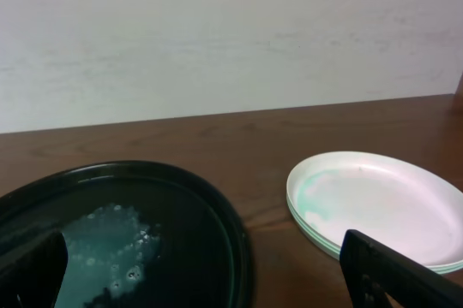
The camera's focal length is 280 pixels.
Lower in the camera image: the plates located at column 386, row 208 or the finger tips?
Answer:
the finger tips
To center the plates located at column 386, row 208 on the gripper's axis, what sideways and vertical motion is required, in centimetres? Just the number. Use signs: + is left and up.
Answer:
(-21.5, -11.9)
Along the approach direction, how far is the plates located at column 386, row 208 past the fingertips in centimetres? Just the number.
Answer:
19.3
